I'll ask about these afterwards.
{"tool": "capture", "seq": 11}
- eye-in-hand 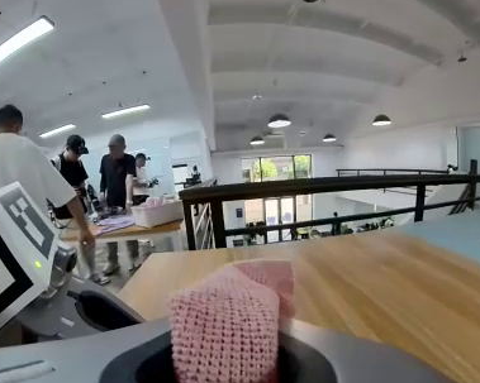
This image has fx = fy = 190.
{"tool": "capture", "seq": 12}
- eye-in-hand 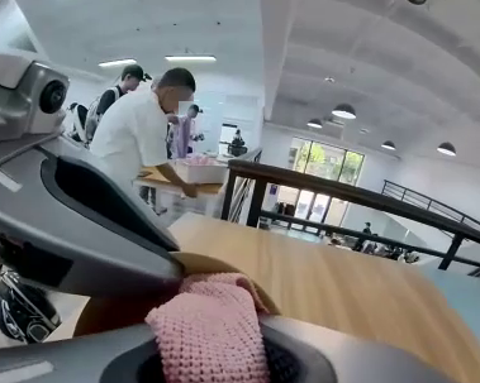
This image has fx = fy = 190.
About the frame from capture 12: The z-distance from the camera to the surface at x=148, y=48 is 14 ft.
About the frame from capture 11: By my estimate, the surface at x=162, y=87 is 15 ft from the camera.
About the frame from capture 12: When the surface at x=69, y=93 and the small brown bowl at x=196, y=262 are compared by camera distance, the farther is the surface at x=69, y=93.
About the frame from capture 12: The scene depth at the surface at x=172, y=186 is 4 ft.
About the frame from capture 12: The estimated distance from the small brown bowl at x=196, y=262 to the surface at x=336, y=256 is 3 ft.
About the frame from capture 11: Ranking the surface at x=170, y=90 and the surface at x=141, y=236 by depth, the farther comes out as the surface at x=170, y=90.
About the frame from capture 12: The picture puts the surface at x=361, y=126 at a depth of 20 ft.
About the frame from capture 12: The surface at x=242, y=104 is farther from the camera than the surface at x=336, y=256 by 15 ft.
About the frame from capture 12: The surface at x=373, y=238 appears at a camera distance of 3 ft.
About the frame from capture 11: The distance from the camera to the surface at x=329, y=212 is 24 ft.
